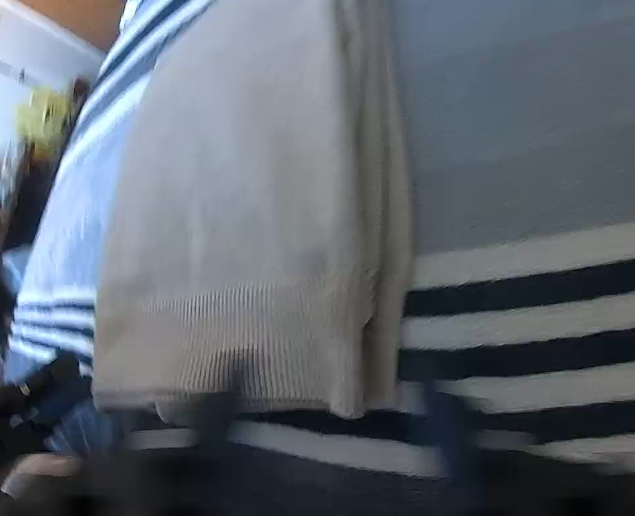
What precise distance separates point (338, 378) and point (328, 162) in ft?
0.279

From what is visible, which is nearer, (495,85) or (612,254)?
(612,254)

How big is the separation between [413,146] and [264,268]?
0.084 meters

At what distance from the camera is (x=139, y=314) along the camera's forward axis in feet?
0.728

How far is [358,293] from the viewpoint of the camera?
0.486 feet

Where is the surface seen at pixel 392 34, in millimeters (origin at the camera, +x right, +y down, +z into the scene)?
(42, -128, 205)

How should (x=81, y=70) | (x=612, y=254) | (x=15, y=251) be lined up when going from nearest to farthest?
(x=612, y=254)
(x=15, y=251)
(x=81, y=70)

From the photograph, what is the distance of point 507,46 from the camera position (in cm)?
15.6

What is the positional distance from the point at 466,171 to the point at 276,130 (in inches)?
3.45

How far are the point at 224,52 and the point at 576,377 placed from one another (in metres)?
0.253

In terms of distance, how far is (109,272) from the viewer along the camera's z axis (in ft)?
0.837

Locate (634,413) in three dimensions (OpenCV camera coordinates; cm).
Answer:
(9.7, 4.8, 9.0)

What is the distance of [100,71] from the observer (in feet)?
2.723

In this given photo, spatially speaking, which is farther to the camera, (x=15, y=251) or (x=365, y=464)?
(x=15, y=251)

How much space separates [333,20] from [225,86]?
0.075m

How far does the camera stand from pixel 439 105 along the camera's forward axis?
0.558 feet

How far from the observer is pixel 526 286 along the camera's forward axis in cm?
12.5

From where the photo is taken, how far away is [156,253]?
8.76 inches

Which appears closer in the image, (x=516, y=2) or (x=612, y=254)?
(x=612, y=254)

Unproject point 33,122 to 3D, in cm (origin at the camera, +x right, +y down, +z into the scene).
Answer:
(-117.7, -55.2, 131.6)

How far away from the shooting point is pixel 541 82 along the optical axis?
142 millimetres

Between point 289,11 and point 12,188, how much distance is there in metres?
1.601

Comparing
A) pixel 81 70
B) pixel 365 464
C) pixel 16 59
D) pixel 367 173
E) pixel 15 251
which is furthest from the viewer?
pixel 81 70
